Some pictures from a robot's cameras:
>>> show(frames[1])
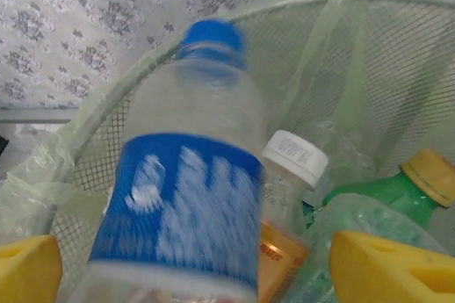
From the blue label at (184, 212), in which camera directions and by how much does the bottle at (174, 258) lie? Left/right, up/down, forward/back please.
Left 0.1 inches, down 0.4 inches, back 0.3 inches.
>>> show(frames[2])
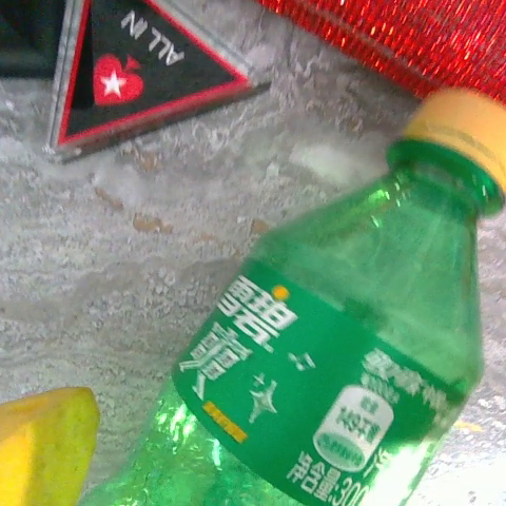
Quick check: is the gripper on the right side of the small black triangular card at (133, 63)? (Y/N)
Y.
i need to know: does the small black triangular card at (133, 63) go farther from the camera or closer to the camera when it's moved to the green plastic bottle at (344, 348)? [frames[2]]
Closer.
